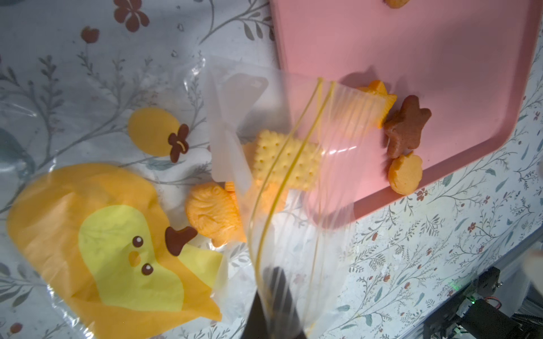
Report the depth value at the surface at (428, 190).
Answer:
Looking through the camera, the surface at (428, 190) is about 23.8 cm away.
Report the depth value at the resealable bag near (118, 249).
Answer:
Looking through the camera, the resealable bag near (118, 249) is about 12.0 cm away.
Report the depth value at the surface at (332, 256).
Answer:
Looking through the camera, the surface at (332, 256) is about 20.4 cm away.
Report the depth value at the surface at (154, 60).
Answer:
Looking through the camera, the surface at (154, 60) is about 11.0 cm away.
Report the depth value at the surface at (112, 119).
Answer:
Looking through the camera, the surface at (112, 119) is about 11.0 cm away.
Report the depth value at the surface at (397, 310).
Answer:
Looking through the camera, the surface at (397, 310) is about 29.2 cm away.
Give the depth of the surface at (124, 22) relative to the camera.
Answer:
The picture puts the surface at (124, 22) at a depth of 10.1 cm.
